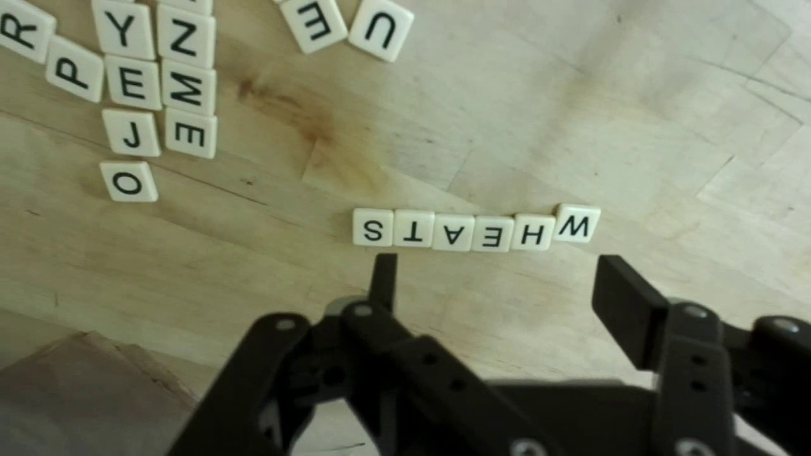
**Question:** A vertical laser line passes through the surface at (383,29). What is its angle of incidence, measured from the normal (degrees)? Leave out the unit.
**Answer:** 7

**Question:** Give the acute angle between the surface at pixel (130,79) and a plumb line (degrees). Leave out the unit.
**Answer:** 89

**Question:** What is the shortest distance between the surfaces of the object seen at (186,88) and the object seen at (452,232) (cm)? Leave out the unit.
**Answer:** 10.3

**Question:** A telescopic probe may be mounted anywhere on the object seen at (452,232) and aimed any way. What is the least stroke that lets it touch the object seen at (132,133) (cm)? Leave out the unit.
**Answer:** 12.0

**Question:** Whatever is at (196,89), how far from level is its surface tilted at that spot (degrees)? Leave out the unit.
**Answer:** 1

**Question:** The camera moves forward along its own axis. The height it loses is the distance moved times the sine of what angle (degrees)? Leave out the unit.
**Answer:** 56

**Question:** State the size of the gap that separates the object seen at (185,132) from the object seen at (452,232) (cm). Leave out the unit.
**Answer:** 9.9

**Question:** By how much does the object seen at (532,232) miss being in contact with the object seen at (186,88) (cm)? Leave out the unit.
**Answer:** 13.7

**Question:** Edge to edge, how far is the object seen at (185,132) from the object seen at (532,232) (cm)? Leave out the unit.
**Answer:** 13.4

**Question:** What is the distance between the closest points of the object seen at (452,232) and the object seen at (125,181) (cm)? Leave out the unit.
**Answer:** 12.3

